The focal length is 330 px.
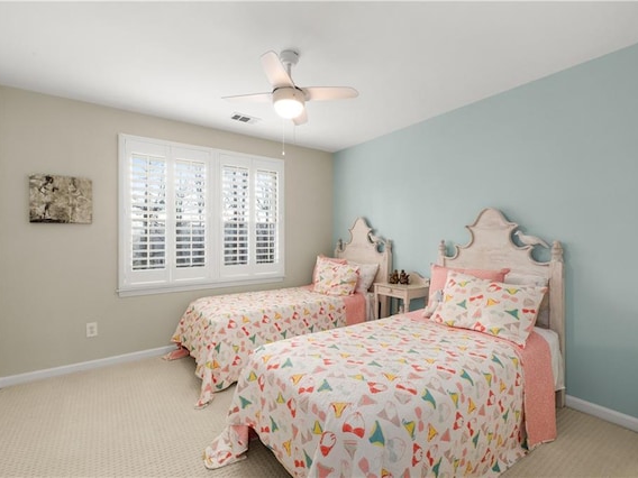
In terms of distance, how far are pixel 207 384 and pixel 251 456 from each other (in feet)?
2.77

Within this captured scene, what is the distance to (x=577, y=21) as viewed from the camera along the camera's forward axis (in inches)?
76.0

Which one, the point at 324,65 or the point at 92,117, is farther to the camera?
the point at 92,117

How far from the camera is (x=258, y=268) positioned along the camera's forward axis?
4.19m

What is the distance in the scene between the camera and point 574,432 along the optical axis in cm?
216

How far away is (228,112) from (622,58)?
3.17 meters

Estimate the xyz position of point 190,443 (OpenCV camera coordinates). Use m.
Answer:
(-0.79, 1.27, 2.05)

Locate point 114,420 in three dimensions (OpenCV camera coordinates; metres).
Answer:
(-1.42, 1.25, 2.29)

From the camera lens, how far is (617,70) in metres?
2.24

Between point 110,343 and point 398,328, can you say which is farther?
point 110,343

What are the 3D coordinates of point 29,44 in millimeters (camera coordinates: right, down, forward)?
(-1905, -1284, 2184)

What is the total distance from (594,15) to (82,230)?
4.17 metres

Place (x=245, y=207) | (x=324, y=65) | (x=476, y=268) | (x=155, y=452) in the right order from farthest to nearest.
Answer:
(x=245, y=207) → (x=476, y=268) → (x=324, y=65) → (x=155, y=452)

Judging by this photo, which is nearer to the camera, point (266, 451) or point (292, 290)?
point (266, 451)

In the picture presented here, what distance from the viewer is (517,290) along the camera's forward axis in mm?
2301

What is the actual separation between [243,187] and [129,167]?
121 centimetres

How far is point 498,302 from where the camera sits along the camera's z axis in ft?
7.49

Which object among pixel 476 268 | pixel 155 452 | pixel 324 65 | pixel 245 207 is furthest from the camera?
pixel 245 207

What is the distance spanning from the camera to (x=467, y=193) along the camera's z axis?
3156 mm

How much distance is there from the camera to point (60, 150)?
300 centimetres

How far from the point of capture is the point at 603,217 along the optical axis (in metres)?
2.31

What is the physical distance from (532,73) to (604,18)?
63 centimetres

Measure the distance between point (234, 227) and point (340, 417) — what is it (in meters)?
2.97
